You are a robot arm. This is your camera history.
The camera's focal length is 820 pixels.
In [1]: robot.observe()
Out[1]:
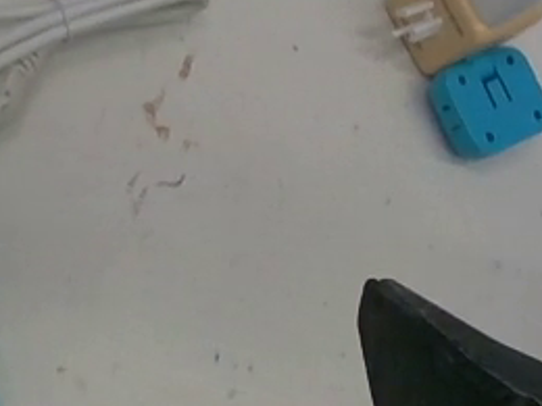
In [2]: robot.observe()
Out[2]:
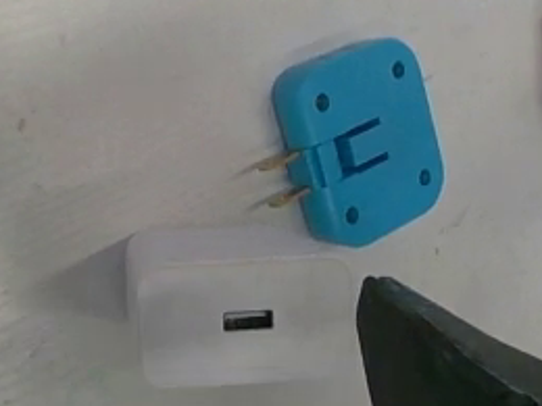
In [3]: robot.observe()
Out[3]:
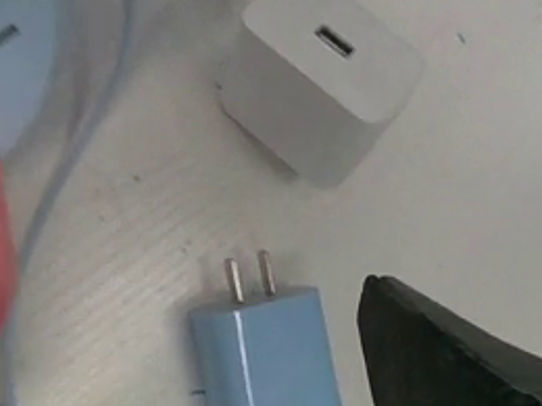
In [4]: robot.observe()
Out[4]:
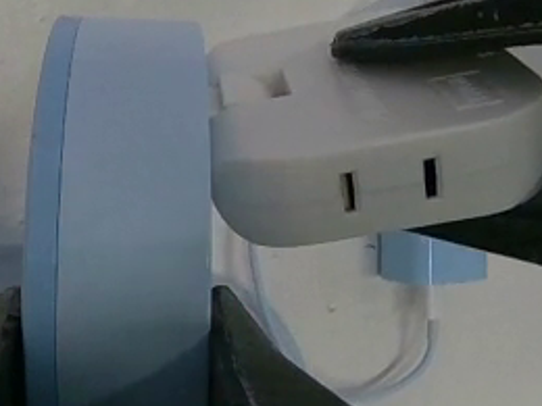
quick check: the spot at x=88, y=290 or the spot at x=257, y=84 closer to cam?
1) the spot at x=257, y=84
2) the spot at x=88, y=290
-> 2
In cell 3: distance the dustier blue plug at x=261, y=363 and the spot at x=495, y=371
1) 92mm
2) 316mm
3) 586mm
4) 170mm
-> 4
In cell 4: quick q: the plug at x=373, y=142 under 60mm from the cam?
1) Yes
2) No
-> 2
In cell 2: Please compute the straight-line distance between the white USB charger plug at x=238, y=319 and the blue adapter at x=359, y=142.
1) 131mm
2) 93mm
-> 2
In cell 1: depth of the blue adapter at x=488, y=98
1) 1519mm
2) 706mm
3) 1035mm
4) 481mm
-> 4
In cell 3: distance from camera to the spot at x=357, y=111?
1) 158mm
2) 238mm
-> 2
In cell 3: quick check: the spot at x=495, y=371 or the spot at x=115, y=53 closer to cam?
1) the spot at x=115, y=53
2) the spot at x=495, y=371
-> 2
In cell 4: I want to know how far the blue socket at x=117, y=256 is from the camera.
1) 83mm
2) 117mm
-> 2
